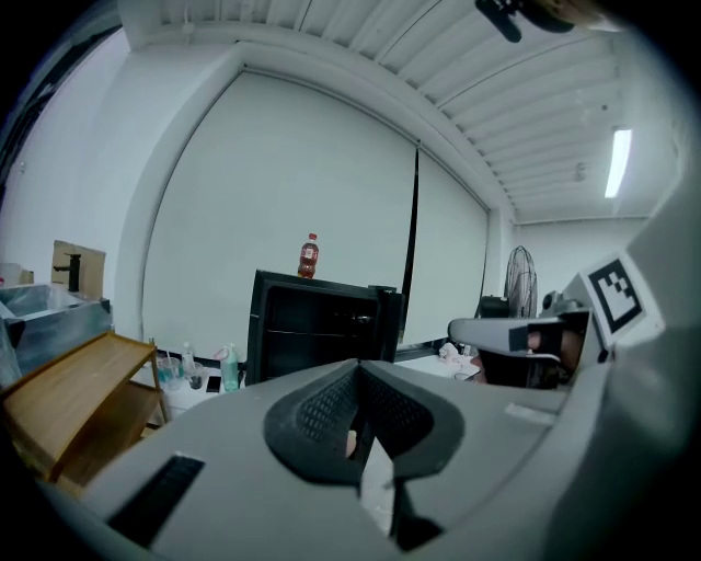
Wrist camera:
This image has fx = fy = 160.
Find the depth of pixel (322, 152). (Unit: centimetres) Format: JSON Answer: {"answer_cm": 94}
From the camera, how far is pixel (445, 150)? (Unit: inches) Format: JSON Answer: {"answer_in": 56}
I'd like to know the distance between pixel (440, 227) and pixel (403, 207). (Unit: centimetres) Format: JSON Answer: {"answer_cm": 53}
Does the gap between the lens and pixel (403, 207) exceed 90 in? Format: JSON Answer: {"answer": false}
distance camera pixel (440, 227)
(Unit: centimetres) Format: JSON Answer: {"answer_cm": 151}
